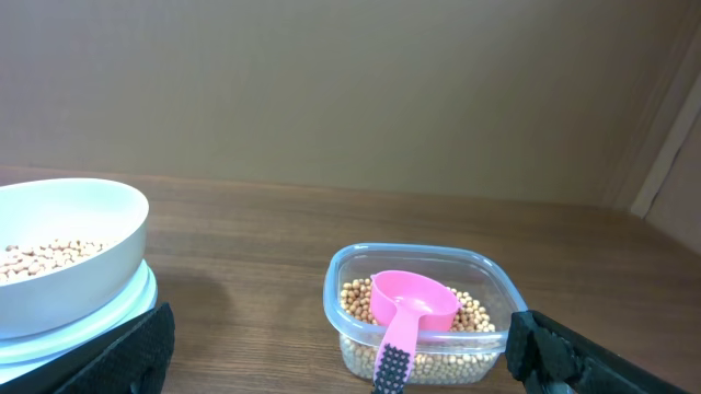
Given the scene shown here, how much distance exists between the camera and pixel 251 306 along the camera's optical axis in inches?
14.04

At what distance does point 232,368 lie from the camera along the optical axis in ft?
0.96

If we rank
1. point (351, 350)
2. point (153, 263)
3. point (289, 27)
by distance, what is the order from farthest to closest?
point (289, 27)
point (153, 263)
point (351, 350)

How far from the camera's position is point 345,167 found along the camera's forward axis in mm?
628

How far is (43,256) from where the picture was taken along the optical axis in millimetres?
310

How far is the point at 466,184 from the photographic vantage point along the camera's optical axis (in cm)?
64.5

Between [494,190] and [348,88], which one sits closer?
[348,88]

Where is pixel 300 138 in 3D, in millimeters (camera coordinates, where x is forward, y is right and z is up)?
(604, -78, 99)

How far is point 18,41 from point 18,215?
1.214 feet

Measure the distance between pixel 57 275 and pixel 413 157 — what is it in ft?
1.67

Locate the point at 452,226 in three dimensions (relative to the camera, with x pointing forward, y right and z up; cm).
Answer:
(54.6, 16.3, -4.5)

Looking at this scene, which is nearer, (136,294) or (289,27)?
(136,294)

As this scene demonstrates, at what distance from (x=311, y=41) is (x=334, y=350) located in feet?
1.43

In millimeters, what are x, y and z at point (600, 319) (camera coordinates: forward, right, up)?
(384, 277, -134)

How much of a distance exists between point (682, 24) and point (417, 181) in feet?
1.51

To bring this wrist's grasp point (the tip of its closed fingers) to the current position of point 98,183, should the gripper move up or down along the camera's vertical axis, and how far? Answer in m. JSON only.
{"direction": "up", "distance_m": 0.048}

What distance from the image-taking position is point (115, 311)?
286 mm

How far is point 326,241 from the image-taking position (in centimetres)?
47.7

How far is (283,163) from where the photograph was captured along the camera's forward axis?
623mm

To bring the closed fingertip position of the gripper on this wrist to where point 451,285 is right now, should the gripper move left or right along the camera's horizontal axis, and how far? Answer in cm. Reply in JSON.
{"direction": "right", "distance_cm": 10.4}

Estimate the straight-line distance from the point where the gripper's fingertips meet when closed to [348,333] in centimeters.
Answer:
16.9

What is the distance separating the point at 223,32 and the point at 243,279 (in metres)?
0.37

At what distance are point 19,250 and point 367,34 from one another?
19.26 inches

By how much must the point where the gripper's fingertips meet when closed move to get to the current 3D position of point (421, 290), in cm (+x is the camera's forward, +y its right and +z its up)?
(22.9, 6.8, -5.1)

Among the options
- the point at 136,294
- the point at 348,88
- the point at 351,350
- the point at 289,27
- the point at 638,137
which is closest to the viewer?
the point at 351,350

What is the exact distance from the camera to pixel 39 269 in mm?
290

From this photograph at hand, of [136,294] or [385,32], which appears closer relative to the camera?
[136,294]
